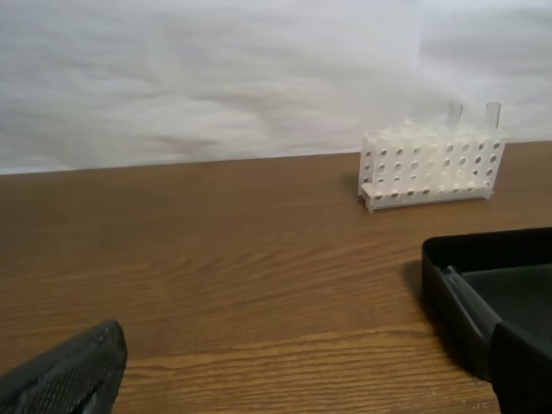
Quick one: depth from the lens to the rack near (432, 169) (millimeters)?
Approximately 455 millimeters.

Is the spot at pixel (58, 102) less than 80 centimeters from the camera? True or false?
True.

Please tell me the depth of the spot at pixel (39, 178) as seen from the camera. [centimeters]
The spot at pixel (39, 178) sits about 59.9 centimeters away.

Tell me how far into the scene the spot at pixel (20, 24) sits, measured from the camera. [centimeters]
The spot at pixel (20, 24) sits about 51.6 centimeters away.

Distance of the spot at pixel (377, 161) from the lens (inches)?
It's about 17.3 inches away.

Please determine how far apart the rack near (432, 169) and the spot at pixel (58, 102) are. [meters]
About 0.540 meters.

